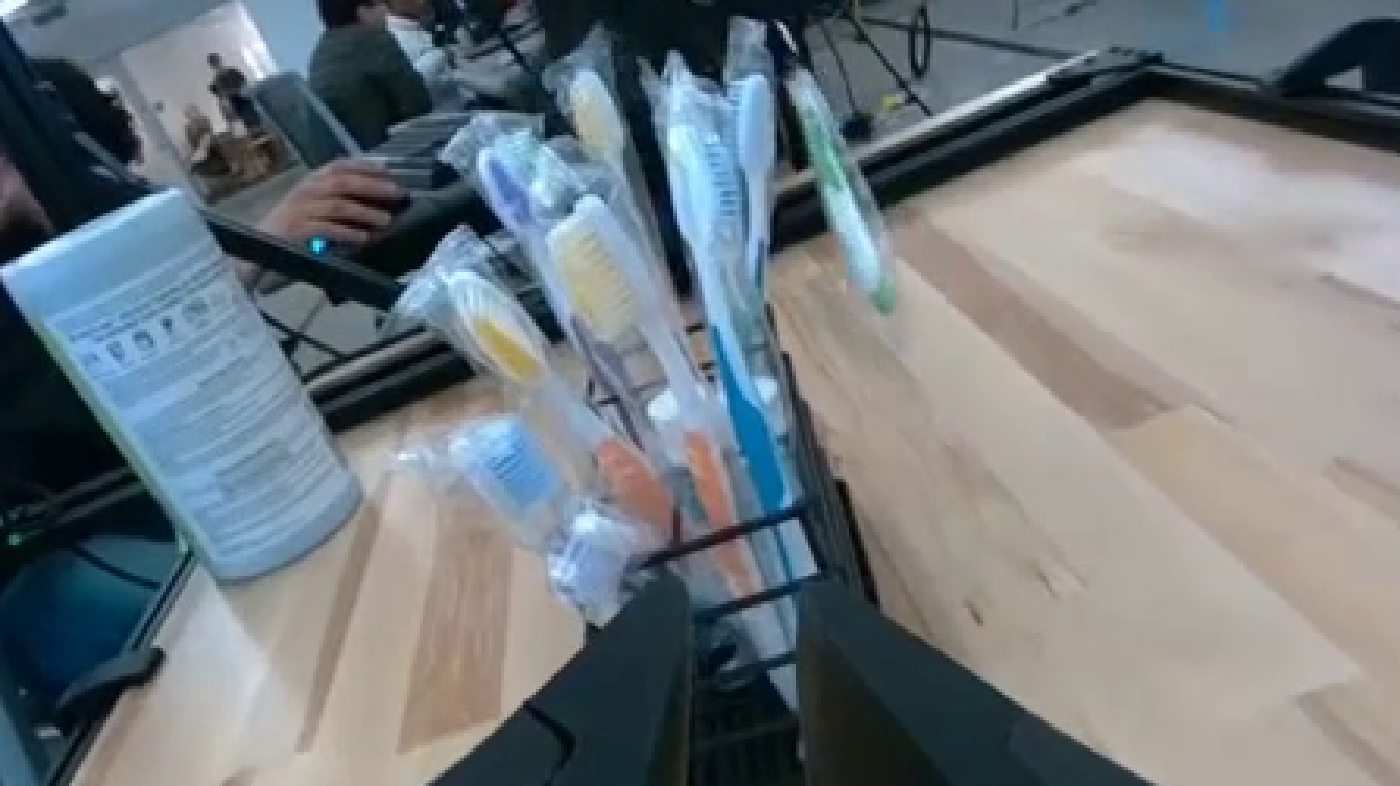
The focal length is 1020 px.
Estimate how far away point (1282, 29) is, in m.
3.306
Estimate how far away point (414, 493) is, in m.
0.625
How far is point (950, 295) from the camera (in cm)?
57.0
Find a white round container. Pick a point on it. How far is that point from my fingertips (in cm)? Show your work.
Where the fingertips would meet: pixel (745, 623), depth: about 10.9 cm
White round container: pixel (133, 302), depth: about 53.5 cm
Forward = object depth - fingertip depth = 53.5 - 10.9 = 42.6 cm
Right of the fingertips: about -28.2 cm
Down from the fingertips: about -9.7 cm
Straight-line distance = sqrt(forward^2 + right^2 + down^2) = sqrt(42.6^2 + (-28.2)^2 + (-9.7)^2) = 52.0 cm
